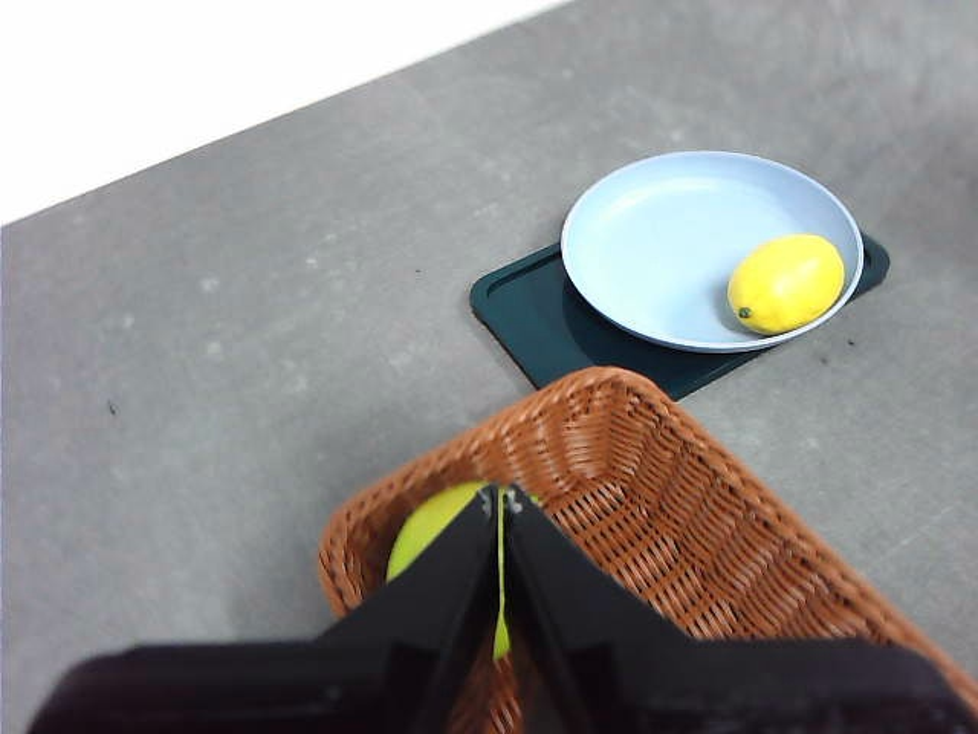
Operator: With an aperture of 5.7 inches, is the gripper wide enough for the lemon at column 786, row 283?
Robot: yes
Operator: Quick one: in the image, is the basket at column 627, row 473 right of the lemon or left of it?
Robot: left
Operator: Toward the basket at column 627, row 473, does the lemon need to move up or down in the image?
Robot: down
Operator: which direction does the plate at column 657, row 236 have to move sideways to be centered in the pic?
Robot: left
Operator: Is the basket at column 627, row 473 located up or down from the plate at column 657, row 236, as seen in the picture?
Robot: down
